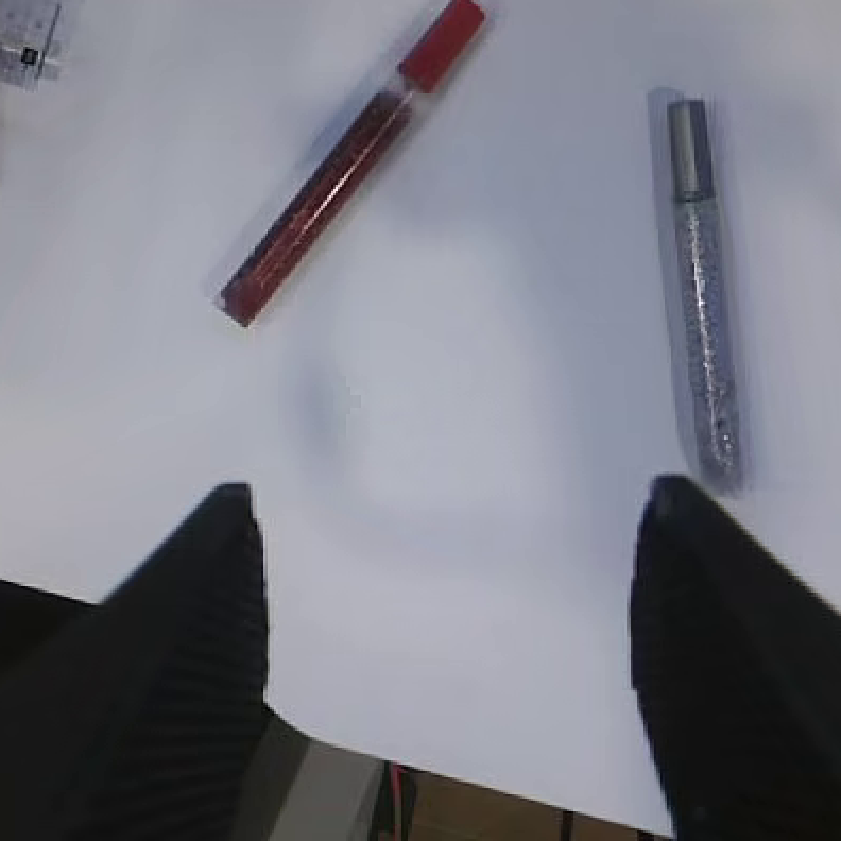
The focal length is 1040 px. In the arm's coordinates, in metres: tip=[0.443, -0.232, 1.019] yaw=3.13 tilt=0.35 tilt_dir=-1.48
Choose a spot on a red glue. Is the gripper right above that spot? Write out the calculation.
Red glue: pixel (347, 160)
Spot straight below the gripper: (453, 310)
Gap right in the picture ≈ -0.035 m
Gap up in the picture ≈ 0.051 m
Picture right, in the arm's axes = (cos(yaw), sin(yaw)) = (cos(3.13), sin(3.13)) = (-1.000, 0.012)
Picture up, in the arm's axes = (-sin(yaw), cos(yaw)) = (-0.012, -1.000)
Move = gap right × picture right + gap up × picture up = -0.035 × (-1.000, 0.012) + 0.051 × (-0.012, -1.000) = (0.034, -0.051) m
New position = tip + move = (0.443, -0.232) + (0.034, -0.051) = (0.477, -0.283) m
Length of the move = √(0.034² + (-0.051)²) = 0.061 m
Lined up (within 0.02 m)? 0.061 ≥ 0.02, so no
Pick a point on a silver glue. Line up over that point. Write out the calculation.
Silver glue: pixel (699, 292)
Spot straight below the gripper: (453, 310)
Gap right in the picture ≈ 0.080 m
Gap up in the picture ≈ 0.008 m
Picture right, in the arm's axes = (cos(yaw), sin(yaw)) = (cos(3.13), sin(3.13)) = (-1.000, 0.012)
Picture up, in the arm's axes = (-sin(yaw), cos(yaw)) = (-0.012, -1.000)
Move = gap right × picture right + gap up × picture up = 0.080 × (-1.000, 0.012) + 0.008 × (-0.012, -1.000) = (-0.080, -0.007) m
New position = tip + move = (0.443, -0.232) + (-0.080, -0.007) = (0.363, -0.239) m
Length of the move = √((-0.080)² + (-0.007)²) = 0.080 m
Lined up to begin with (within 0.02 m)? 0.080 ≥ 0.02, so no
